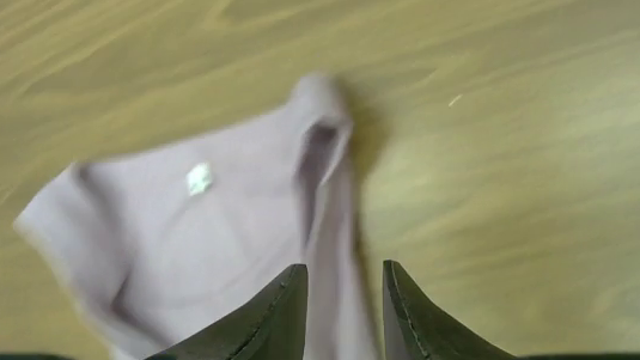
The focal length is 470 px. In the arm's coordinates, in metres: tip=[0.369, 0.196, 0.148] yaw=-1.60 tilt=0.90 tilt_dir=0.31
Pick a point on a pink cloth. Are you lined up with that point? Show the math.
Pink cloth: pixel (157, 261)
Where the gripper would land if it went straight down: (435, 240)
Error right in the image ≈ -0.197 m
Error up in the image ≈ -0.019 m
Image right, in the arm's axes = (cos(yaw), sin(yaw)) = (cos(-1.60), sin(-1.60)) = (-0.029, -1.000)
Image up, in the arm's axes = (-sin(yaw), cos(yaw)) = (1.000, -0.029)
Move = error right × image right + error up × image up = -0.197 × (-0.029, -1.000) + (-0.019) × (1.000, -0.029) = (-0.013, 0.198) m
New position = tip + move = (0.369, 0.196) + (-0.013, 0.198) = (0.356, 0.394) m
Distance to move = √((-0.013)² + 0.198²) = 0.198 m
Lined up (within 0.02 m)? 0.198 ≥ 0.02, so no
